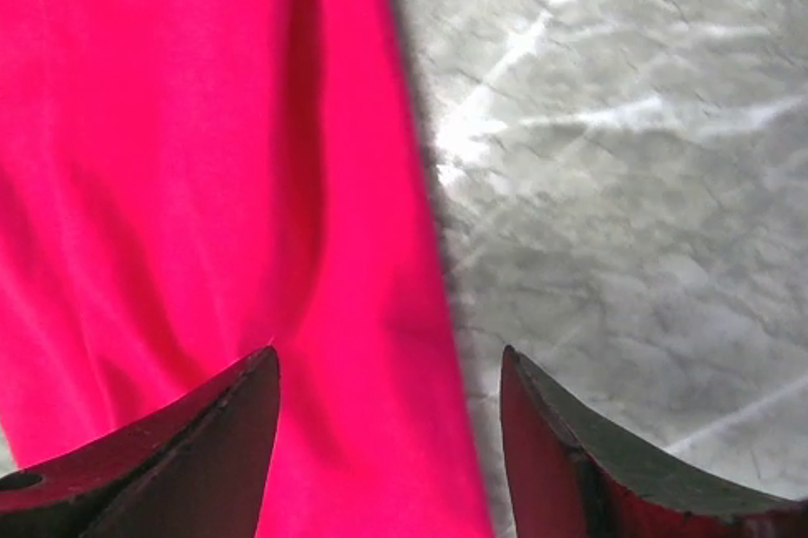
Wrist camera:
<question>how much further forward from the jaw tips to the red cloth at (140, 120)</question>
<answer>Roughly 6.8 centimeters</answer>
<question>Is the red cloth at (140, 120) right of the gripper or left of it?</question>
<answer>Left</answer>
